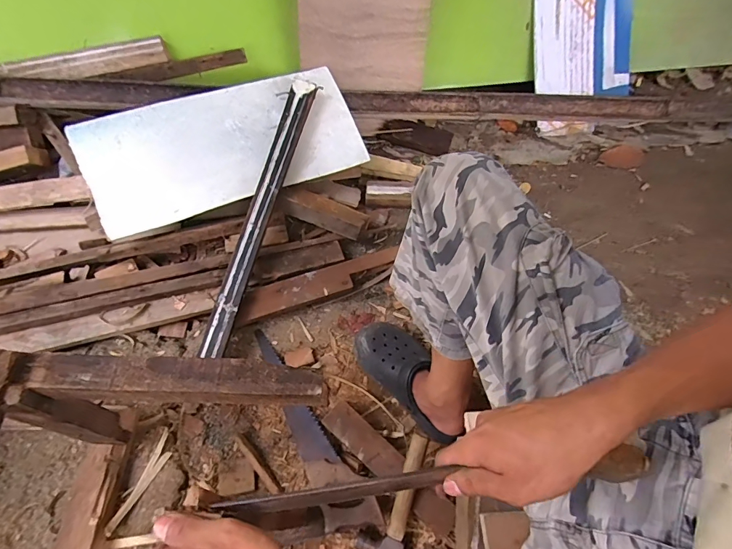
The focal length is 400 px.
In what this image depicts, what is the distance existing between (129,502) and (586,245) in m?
1.143

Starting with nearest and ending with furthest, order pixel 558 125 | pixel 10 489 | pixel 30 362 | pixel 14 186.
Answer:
pixel 30 362, pixel 10 489, pixel 14 186, pixel 558 125

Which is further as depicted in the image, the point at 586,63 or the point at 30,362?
the point at 586,63

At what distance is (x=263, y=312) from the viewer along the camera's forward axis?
84.7 cm

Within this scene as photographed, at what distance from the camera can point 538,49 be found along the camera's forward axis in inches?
45.64

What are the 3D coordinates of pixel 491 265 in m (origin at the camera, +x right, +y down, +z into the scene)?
(0.147, -0.011, 0.475)

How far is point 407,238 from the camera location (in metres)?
0.635

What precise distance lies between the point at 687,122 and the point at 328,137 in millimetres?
1164

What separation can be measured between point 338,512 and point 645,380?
1.868 ft

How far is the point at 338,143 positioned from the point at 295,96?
140 millimetres

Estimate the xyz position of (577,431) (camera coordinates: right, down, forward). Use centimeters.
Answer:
(14.9, 11.1, 28.6)

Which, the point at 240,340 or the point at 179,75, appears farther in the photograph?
the point at 179,75

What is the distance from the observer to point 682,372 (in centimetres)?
29.1

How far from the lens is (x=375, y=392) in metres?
0.828

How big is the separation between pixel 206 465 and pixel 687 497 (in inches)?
28.75

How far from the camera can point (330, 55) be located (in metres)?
1.002

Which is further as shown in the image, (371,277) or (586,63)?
(586,63)

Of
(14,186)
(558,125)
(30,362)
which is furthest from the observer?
(558,125)

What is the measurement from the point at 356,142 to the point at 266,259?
0.357 meters

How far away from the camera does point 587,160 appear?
1199mm

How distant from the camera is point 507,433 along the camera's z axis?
306 millimetres

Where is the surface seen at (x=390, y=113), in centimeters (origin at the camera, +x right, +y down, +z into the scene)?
(6.3, -41.7, 105.0)

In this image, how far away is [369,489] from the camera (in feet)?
1.140
